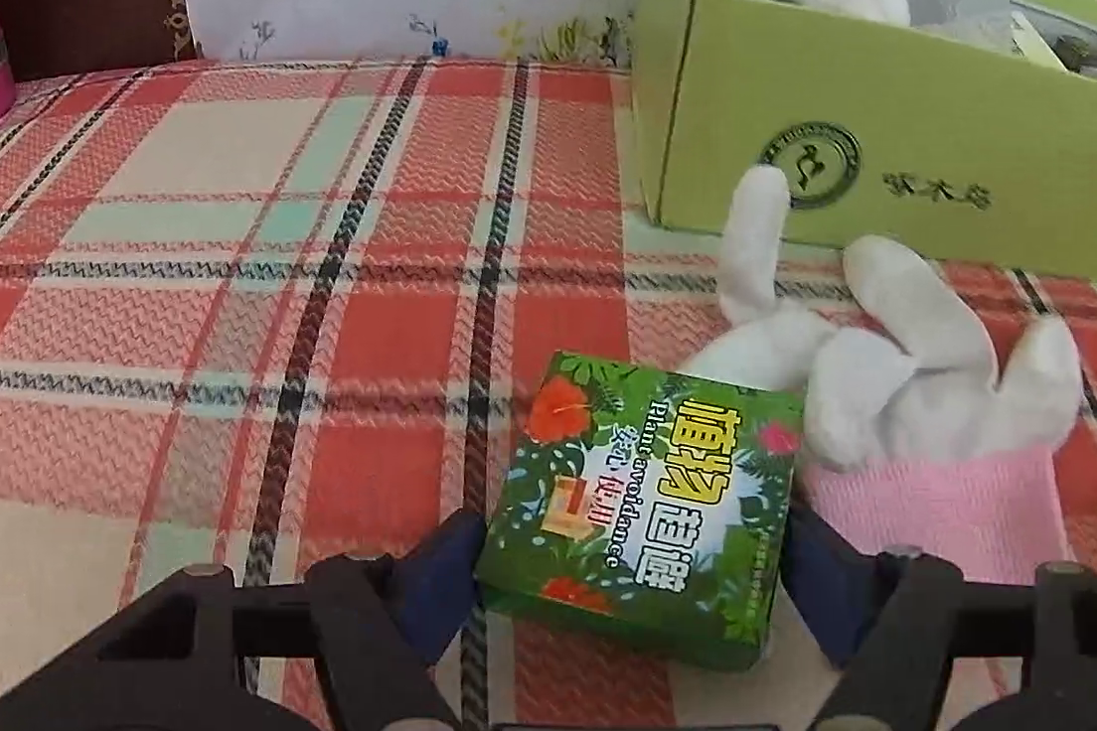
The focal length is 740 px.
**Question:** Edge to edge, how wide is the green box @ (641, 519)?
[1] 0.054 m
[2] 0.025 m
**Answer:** [1]

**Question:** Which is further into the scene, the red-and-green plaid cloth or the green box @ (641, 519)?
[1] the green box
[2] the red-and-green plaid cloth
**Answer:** [2]

